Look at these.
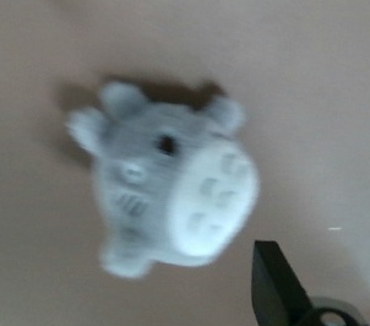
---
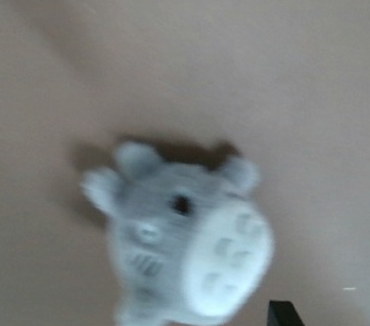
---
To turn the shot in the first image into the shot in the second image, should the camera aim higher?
yes
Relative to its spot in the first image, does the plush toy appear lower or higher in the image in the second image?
lower
